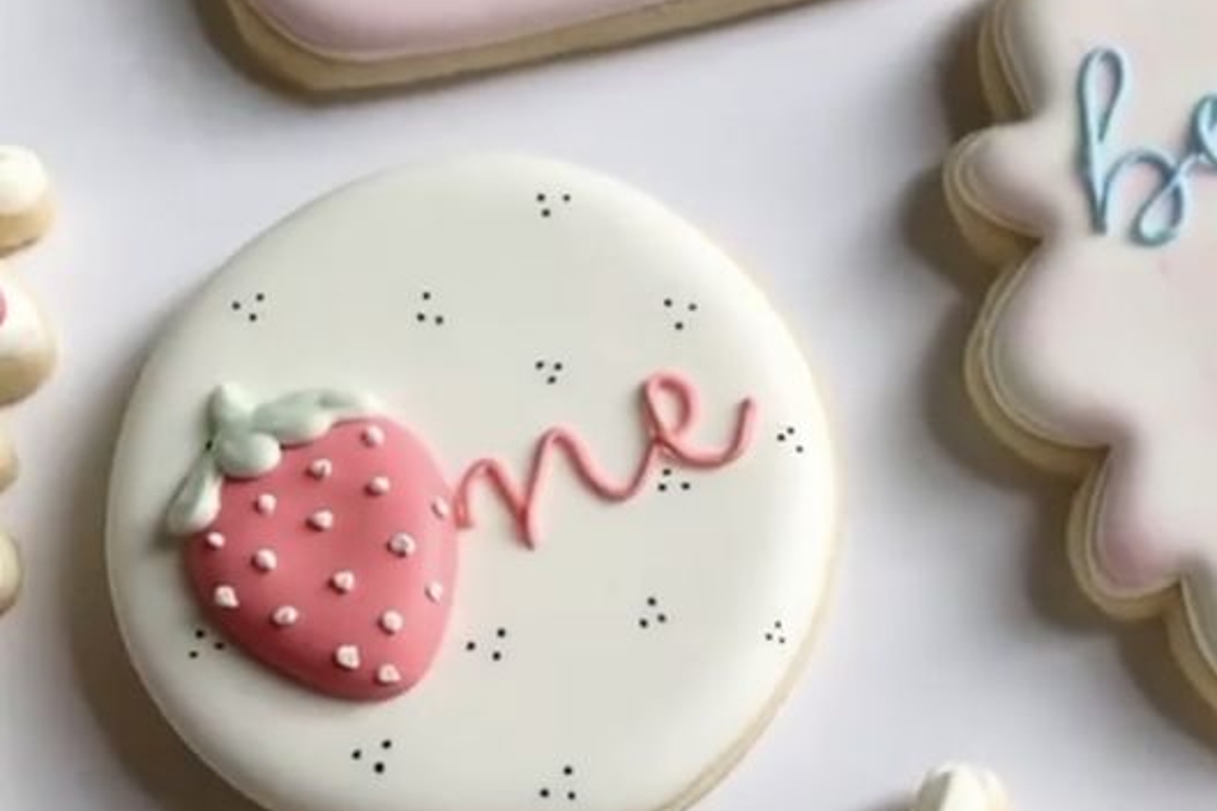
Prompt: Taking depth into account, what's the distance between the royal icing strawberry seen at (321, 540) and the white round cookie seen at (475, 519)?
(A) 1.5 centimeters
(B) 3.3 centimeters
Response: (A) 1.5 centimeters

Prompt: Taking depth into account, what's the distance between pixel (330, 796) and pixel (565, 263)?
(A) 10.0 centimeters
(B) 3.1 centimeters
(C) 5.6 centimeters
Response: (C) 5.6 centimeters

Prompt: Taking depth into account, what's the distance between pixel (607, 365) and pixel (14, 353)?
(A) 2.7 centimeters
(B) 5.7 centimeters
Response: (B) 5.7 centimeters

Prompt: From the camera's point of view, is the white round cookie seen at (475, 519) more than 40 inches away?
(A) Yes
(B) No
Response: (B) No

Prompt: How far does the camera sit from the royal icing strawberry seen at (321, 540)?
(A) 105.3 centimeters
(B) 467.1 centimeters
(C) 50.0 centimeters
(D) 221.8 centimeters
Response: (C) 50.0 centimeters

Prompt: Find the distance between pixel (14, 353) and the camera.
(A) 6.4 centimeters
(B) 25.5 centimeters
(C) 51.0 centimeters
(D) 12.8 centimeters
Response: (C) 51.0 centimeters

